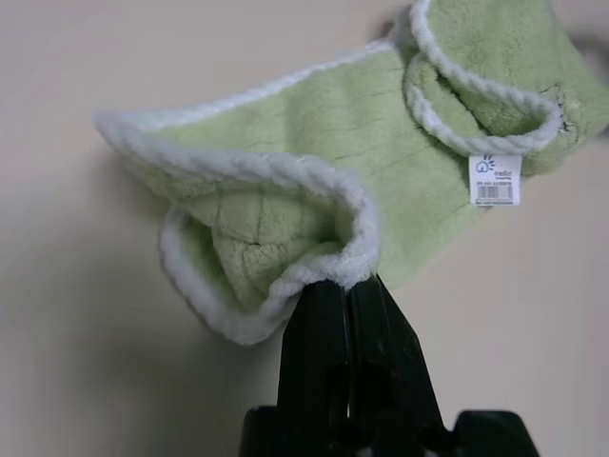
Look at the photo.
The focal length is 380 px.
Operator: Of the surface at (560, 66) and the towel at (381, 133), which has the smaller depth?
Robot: the towel at (381, 133)
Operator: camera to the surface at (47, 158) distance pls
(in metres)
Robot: 0.142 metres
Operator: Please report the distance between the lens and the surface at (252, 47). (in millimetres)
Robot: 188 millimetres
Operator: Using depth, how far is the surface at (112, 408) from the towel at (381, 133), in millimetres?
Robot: 142 millimetres
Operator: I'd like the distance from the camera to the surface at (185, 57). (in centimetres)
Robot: 17.5 centimetres
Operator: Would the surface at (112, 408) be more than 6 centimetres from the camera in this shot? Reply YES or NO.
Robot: YES
